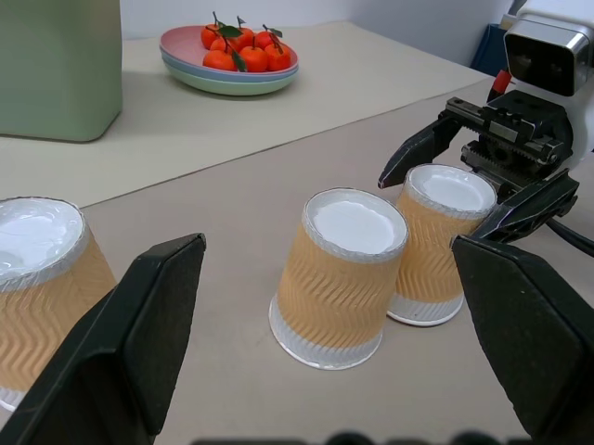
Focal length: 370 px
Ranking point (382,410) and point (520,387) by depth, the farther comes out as point (382,410).
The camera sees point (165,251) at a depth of 0.082 m.
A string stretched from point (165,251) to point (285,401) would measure 0.149 m.
